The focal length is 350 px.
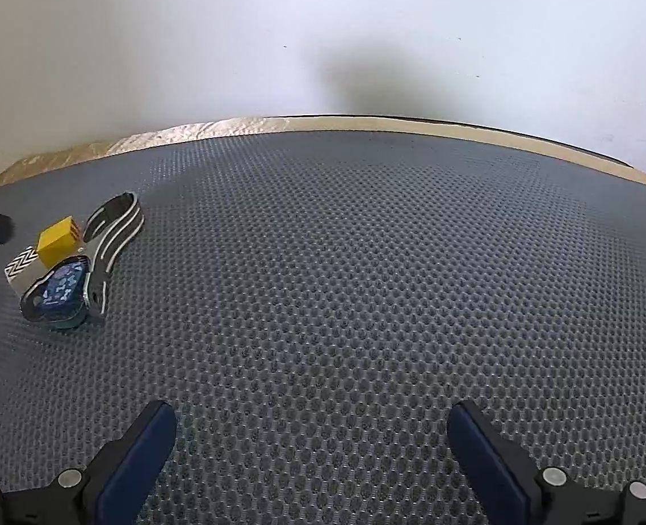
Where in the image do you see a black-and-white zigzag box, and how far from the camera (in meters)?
(24, 263), 0.207 meters

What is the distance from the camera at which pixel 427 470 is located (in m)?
0.129

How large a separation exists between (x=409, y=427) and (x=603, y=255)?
24.5 cm

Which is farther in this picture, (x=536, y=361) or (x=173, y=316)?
(x=173, y=316)

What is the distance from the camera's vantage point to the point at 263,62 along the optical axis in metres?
0.401

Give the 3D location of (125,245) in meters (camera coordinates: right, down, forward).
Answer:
(-0.159, -0.018, 0.251)

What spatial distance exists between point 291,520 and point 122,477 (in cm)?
8.1

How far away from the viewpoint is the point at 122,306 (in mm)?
209

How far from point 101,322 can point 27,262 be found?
0.099 m

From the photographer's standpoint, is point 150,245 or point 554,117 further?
point 554,117

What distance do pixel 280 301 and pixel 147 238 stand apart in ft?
0.459

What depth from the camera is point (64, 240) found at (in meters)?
0.222

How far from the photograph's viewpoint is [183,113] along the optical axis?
1.508 feet

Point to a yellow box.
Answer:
[55,243]

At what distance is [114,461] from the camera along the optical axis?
70 mm

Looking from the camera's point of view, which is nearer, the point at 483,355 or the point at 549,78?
the point at 483,355

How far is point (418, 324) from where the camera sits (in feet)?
0.624

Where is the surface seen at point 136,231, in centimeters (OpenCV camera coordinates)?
(-15.5, -3.0, 26.4)

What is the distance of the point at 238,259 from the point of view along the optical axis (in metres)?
0.237
